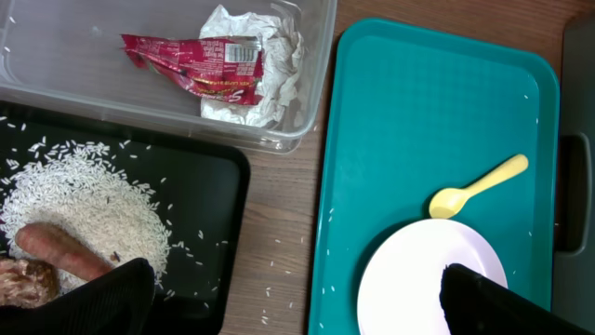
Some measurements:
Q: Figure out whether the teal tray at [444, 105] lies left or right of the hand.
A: The answer is right.
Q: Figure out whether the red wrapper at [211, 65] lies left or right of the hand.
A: The answer is left.
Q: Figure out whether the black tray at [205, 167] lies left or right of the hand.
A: The answer is left.
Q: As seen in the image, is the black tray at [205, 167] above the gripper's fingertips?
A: Yes.
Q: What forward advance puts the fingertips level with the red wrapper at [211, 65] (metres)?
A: About 0.224m along the axis.
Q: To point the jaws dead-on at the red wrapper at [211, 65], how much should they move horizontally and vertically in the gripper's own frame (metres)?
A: The gripper should go 0.081m left and 0.035m up.
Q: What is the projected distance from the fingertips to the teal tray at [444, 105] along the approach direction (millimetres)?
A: 303mm from the fingertips.
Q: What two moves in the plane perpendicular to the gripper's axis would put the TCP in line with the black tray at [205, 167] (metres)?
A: Go 0.098m left and 0.068m down.
